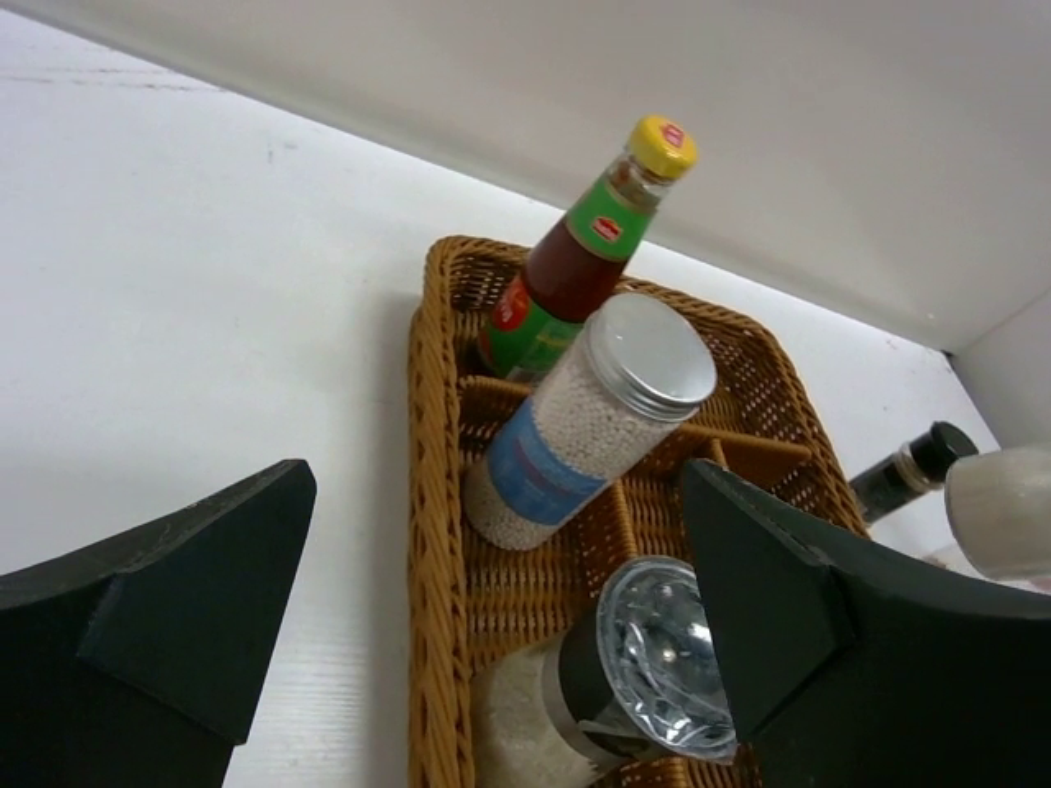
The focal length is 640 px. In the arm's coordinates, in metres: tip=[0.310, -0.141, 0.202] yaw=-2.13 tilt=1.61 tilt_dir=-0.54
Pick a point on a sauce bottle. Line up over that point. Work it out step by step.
Sauce bottle: at (570, 271)
Where the gripper would land: (315, 702)
Gap right in the image: about 0.067 m
Gap up in the image: about 0.191 m
Image right, in the arm's axes = (cos(yaw), sin(yaw)) = (cos(-2.13), sin(-2.13)) = (-0.531, -0.848)
Image up, in the arm's axes = (-sin(yaw), cos(yaw)) = (0.848, -0.531)
Move = gap right * image right + gap up * image up = 0.067 * (-0.531, -0.848) + 0.191 * (0.848, -0.531) = (0.126, -0.158) m
Goal = tip + move = (0.310, -0.141) + (0.126, -0.158) = (0.436, -0.299) m
Distance to move = sqrt(0.126^2 + (-0.158)^2) = 0.202 m
Already lined up (within 0.02 m)? 0.202 >= 0.02, so no
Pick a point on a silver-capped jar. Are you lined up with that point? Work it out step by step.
Silver-capped jar: at (636, 373)
Where the gripper would land: (315, 702)
Gap right in the image: about 0.071 m
Gap up in the image: about 0.087 m
Image right, in the arm's axes = (cos(yaw), sin(yaw)) = (cos(-2.13), sin(-2.13)) = (-0.531, -0.848)
Image up, in the arm's axes = (-sin(yaw), cos(yaw)) = (0.848, -0.531)
Move = gap right * image right + gap up * image up = 0.071 * (-0.531, -0.848) + 0.087 * (0.848, -0.531) = (0.036, -0.106) m
Goal = tip + move = (0.310, -0.141) + (0.036, -0.106) = (0.346, -0.247) m
Distance to move = sqrt(0.036^2 + (-0.106)^2) = 0.112 m
Lined up (within 0.02 m)? 0.112 >= 0.02, so no
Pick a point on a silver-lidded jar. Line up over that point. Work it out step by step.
Silver-lidded jar: at (621, 690)
Where the gripper would land: (315, 702)
Gap right in the image: about 0.065 m
Gap up in the image: about -0.025 m
Image right, in the arm's axes = (cos(yaw), sin(yaw)) = (cos(-2.13), sin(-2.13)) = (-0.531, -0.848)
Image up, in the arm's axes = (-sin(yaw), cos(yaw)) = (0.848, -0.531)
Move = gap right * image right + gap up * image up = 0.065 * (-0.531, -0.848) + (-0.025) * (0.848, -0.531) = (-0.056, -0.042) m
Goal = tip + move = (0.310, -0.141) + (-0.056, -0.042) = (0.254, -0.183) m
Distance to move = sqrt((-0.056)^2 + (-0.042)^2) = 0.070 m
Already lined up (within 0.02 m)? 0.070 >= 0.02, so no
